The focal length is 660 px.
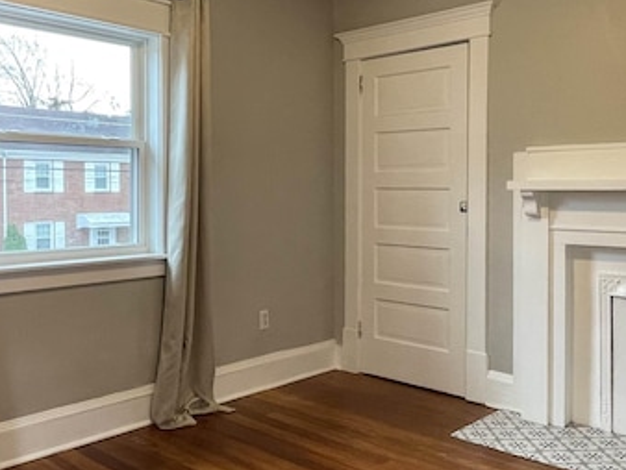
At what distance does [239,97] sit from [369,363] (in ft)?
5.92

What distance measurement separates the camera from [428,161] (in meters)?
3.73

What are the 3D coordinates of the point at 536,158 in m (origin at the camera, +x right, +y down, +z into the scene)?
(1.12, -0.39, 3.30)

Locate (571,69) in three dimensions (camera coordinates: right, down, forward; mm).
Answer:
(1260, -811, 3180)

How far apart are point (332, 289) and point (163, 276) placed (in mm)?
1302

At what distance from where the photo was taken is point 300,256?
4009 mm

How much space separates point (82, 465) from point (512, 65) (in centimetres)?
277

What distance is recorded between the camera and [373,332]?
4078mm

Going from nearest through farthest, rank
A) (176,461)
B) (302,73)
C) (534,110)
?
(176,461)
(534,110)
(302,73)

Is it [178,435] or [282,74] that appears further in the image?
[282,74]

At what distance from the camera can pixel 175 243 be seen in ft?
10.5

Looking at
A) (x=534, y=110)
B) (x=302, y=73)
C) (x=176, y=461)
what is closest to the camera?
(x=176, y=461)

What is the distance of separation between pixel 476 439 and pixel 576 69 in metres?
1.82

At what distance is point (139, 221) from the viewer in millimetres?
3274

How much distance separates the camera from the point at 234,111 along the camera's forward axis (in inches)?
140

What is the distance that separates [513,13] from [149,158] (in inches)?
78.7

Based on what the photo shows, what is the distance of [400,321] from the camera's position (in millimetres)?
3939

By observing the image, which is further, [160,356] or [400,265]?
[400,265]

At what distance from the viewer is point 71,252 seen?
3.03m

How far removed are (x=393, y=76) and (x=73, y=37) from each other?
70.8 inches

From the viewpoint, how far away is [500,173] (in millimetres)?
3438

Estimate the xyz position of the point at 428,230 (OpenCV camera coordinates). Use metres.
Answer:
(0.66, -0.03, 3.78)

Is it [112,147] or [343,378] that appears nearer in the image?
[112,147]
